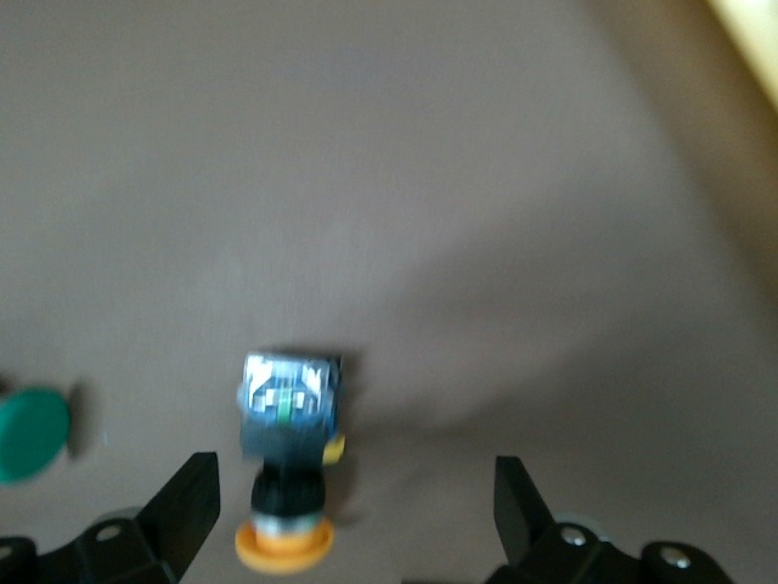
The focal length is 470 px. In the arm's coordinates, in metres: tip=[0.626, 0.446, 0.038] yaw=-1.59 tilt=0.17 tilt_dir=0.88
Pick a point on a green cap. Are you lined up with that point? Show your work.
Green cap: at (33, 416)
Going straight down, the gripper lands at: (378, 430)
Offset right in the image ≈ -0.144 m
Offset up in the image ≈ 0.009 m
Image right, in the arm's axes = (cos(yaw), sin(yaw)) = (cos(-1.59), sin(-1.59)) = (-0.019, -1.000)
Image up, in the arm's axes = (-sin(yaw), cos(yaw)) = (1.000, -0.019)
Move = offset right * image right + offset up * image up = -0.144 * (-0.019, -1.000) + 0.009 * (1.000, -0.019) = (0.012, 0.144) m
Target = tip + move = (0.626, 0.446) + (0.012, 0.144) = (0.638, 0.590) m
Length of the move = sqrt(0.012^2 + 0.144^2) = 0.144 m
Lined up (within 0.02 m)? 0.144 >= 0.02, so no
